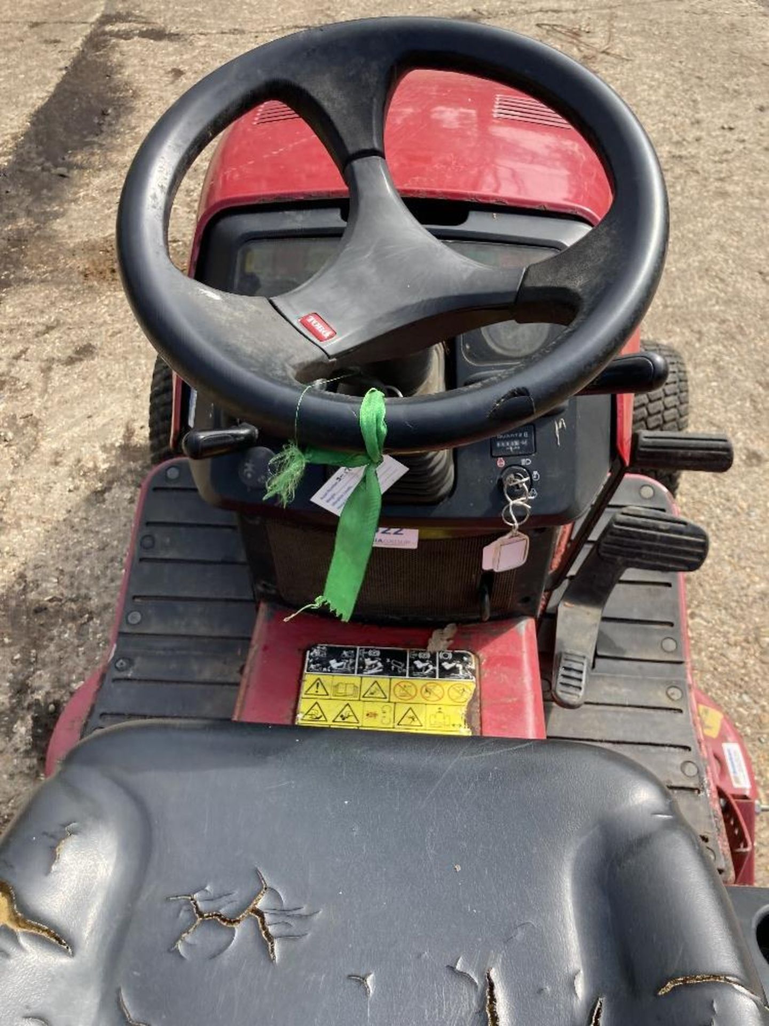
The black steering wheel at 392,243: how wide? Reply in plain English.
=> That'd be about 394 mm.
Between the paper auction tag at 350,480 and the red mower hood at 421,154, which is at greater depth? Reply in plain English.
=> The red mower hood lies farther out.
How far is the black footplate at 638,653 from where the picture was taken? Reply in plain English.
=> Estimated at 1567 mm.
Work out how far the black steering wheel at 392,243 is from the green ribbon at 353,509. Reply in plain English.
=> They're about 211 mm apart.
Can you estimate how far the black footplate at 638,653 is from the paper auction tag at 350,480? Reply in plain English.
=> Roughly 573 mm in a straight line.
